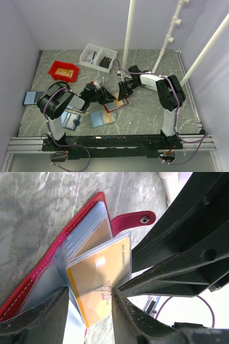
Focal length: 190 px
the card holder at (87, 227) depth (from camera) ... 6 inches.
